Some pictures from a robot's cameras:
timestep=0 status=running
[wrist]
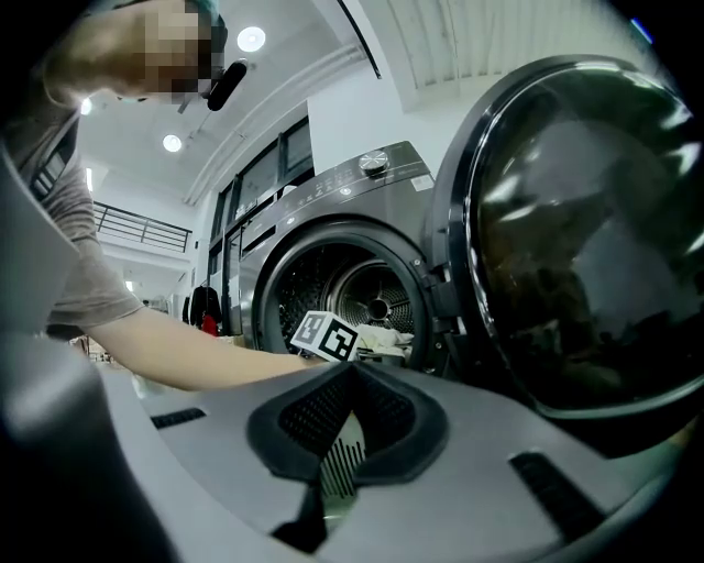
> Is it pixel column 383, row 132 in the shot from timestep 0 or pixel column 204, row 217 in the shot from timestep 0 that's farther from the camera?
pixel column 204, row 217 in the shot from timestep 0
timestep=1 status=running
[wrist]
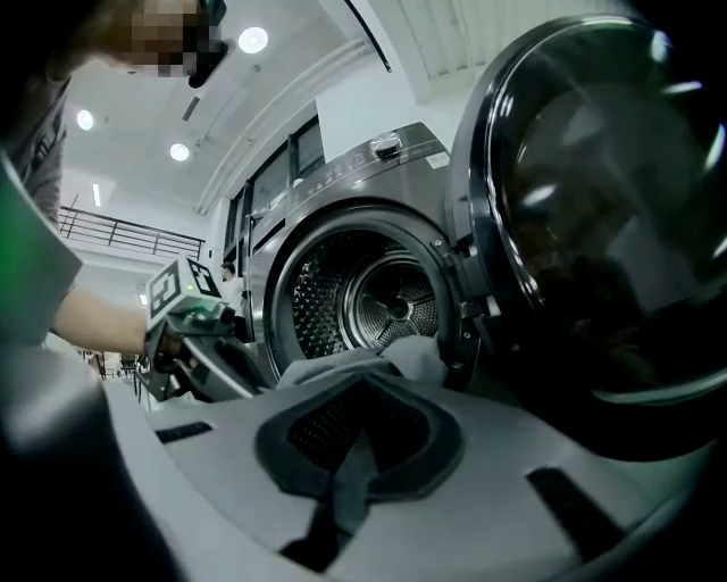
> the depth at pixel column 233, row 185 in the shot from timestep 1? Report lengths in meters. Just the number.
3.47
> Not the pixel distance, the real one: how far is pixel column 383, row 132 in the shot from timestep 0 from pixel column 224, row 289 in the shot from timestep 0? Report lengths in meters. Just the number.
3.52
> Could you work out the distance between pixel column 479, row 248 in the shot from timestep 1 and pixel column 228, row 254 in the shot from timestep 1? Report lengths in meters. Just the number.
4.53
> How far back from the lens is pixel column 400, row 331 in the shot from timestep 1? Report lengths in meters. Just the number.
0.72
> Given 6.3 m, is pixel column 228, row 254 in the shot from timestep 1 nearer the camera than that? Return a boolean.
True
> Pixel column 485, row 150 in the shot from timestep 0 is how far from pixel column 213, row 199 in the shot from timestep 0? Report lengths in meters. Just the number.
5.58
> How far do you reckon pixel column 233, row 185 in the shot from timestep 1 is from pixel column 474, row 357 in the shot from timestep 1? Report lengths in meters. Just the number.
5.60
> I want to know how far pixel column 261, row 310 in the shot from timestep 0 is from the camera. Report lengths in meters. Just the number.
0.43
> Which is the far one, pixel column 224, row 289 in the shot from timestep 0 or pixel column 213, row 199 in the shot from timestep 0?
pixel column 213, row 199 in the shot from timestep 0
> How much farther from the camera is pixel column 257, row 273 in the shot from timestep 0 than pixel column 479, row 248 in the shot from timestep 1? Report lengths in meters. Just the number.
0.27
